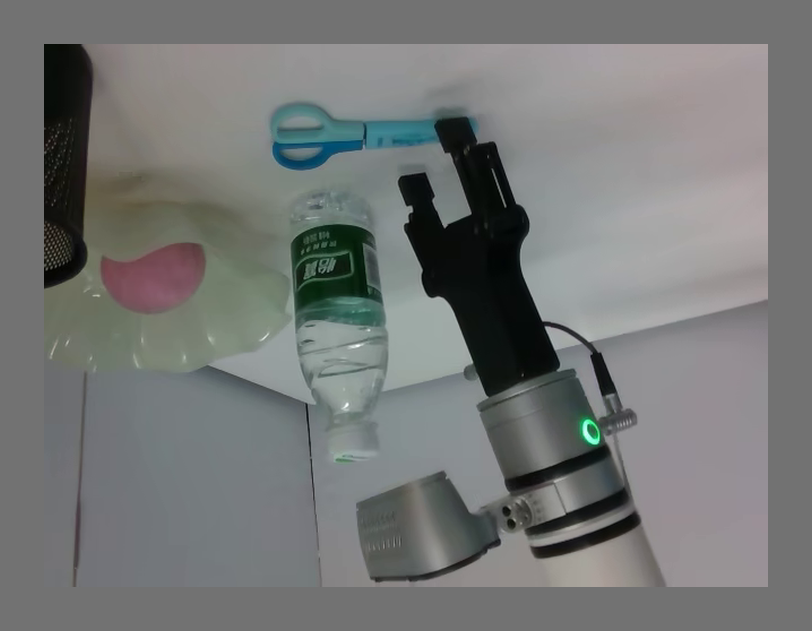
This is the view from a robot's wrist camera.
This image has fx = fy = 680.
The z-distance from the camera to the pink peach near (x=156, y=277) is 0.45 meters.
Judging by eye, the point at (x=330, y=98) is 0.39 meters from the camera.
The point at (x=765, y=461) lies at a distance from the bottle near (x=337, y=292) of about 0.56 meters.
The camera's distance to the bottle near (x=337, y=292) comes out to 0.44 meters.
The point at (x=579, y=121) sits 0.43 meters from the camera.
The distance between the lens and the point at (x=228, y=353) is 0.57 meters.
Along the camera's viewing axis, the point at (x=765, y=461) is 0.75 meters out.
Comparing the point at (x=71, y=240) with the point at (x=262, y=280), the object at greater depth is the point at (x=262, y=280).
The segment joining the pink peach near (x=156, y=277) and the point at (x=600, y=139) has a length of 0.30 meters.
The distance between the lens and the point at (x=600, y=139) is 0.45 meters.
